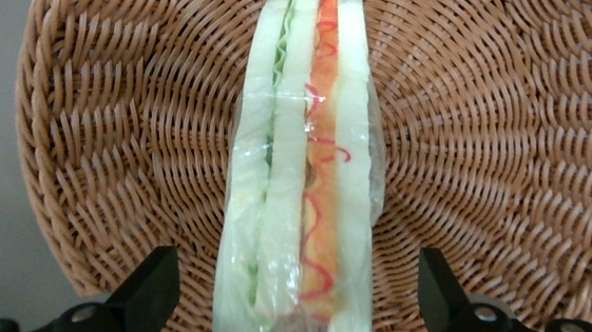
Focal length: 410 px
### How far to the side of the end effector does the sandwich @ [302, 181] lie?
Right 0.2 centimeters

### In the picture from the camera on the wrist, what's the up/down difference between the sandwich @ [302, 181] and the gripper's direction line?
Up 3.7 centimeters

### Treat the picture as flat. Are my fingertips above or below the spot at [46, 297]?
Above

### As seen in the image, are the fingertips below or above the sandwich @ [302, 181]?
Below

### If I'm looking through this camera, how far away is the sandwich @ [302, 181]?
Approximately 13.6 centimeters

